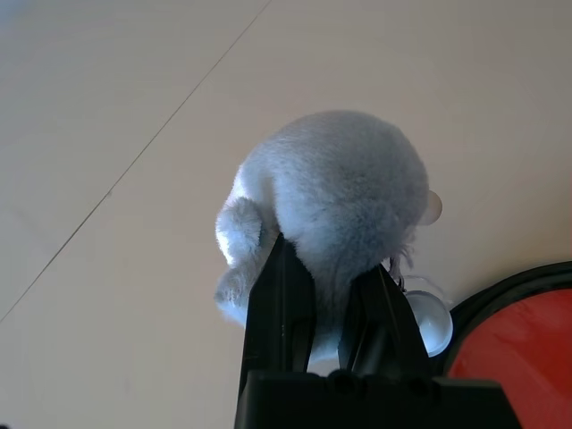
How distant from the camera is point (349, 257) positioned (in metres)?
0.10

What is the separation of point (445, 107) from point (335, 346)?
0.19 metres

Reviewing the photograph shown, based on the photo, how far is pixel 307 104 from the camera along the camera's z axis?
0.904ft

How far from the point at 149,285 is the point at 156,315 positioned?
0.03 metres

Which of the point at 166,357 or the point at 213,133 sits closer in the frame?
the point at 166,357

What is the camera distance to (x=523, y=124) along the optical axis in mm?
208

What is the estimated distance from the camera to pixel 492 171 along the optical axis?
0.20 m

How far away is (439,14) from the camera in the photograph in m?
0.27

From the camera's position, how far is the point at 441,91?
0.786 ft

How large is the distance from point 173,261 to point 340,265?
177 millimetres

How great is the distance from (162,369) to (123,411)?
0.03 metres

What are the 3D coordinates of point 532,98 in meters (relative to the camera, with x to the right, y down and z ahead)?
(0.151, -0.073, 0.215)

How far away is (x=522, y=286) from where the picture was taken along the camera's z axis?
0.17m

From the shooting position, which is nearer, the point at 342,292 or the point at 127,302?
the point at 342,292

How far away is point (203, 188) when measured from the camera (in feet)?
0.90

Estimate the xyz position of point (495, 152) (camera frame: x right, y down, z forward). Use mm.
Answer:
(122, -38, 205)

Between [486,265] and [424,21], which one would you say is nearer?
[486,265]

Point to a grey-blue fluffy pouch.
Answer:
[335, 205]
